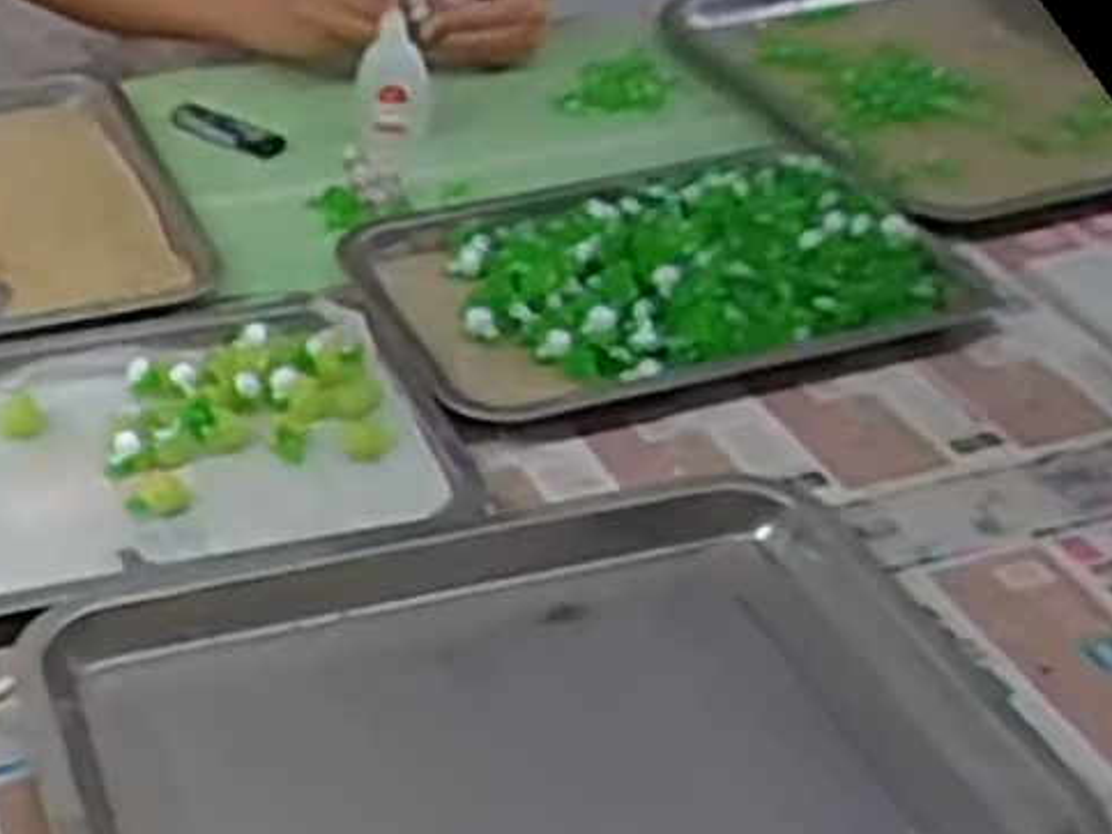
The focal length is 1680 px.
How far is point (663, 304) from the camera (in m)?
0.907
